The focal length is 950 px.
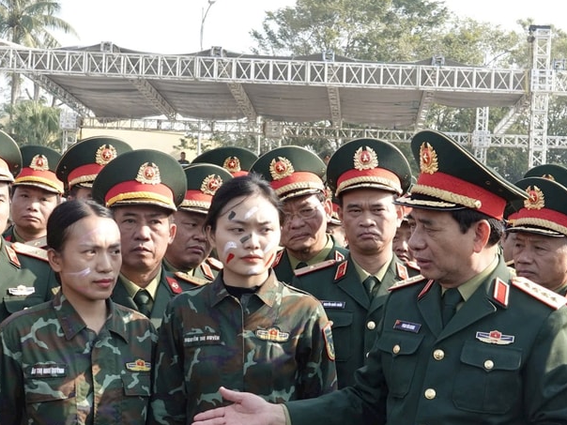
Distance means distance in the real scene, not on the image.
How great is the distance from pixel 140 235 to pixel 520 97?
22385 mm

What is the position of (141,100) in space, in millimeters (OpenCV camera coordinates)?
(-4556, -3605, 31015)

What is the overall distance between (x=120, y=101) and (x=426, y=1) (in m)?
18.2

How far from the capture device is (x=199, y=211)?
5.67 metres

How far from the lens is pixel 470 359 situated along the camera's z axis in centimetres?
350

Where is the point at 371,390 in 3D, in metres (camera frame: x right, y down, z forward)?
(0.37, 0.74, 3.93)

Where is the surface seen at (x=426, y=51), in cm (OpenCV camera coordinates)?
(633, -716, 4147)

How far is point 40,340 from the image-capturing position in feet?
13.2

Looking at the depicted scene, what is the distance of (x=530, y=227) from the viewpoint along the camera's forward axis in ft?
17.0

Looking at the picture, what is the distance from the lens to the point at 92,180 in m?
6.64

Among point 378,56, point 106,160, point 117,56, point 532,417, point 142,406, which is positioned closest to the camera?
point 532,417

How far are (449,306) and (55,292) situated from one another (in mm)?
1748

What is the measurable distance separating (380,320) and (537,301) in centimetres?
108

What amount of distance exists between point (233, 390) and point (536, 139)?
75.9ft

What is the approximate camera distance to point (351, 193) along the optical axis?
5.31m

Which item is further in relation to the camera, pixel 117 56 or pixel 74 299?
pixel 117 56

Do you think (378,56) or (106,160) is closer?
(106,160)

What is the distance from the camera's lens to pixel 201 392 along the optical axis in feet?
13.2

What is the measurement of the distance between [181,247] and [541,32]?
20770 millimetres

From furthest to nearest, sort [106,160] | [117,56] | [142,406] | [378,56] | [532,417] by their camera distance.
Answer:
[378,56]
[117,56]
[106,160]
[142,406]
[532,417]

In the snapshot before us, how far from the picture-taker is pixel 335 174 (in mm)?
5715

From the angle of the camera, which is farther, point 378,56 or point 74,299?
point 378,56

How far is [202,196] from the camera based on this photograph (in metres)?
5.78
